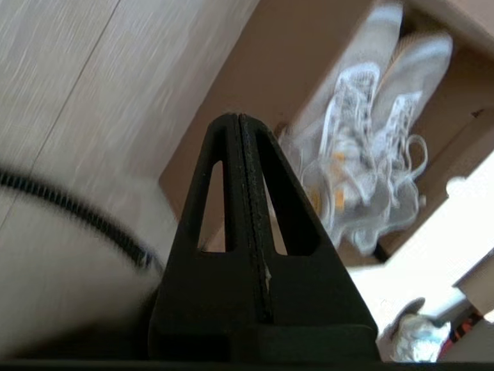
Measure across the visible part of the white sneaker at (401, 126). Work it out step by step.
Real size ~ 23.3 cm
Edges: (379, 236), (421, 34)
Apparent size = sqrt((421 - 379)**2 + (236 - 34)**2) = 206 px
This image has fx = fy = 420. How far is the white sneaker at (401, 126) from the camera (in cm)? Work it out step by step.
Distance from the camera = focal length * real size / apparent size = 420 * 23.3 / 206 = 47.5 cm
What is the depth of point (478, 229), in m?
1.02
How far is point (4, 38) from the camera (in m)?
0.34
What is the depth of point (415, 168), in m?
0.56
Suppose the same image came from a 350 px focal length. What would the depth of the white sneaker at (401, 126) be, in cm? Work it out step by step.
Distance from the camera = focal length * real size / apparent size = 350 * 23.3 / 206 = 39.6 cm
